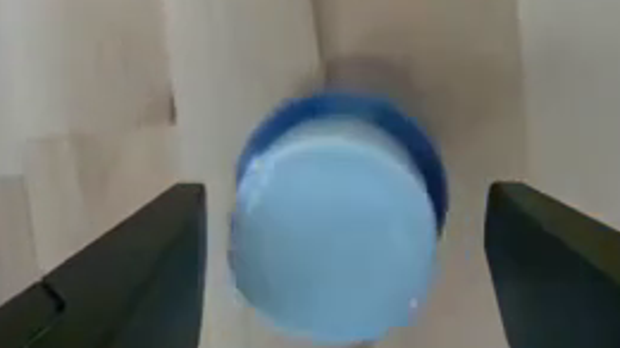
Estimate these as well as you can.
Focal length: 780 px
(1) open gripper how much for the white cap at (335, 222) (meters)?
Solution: About 0.025 meters
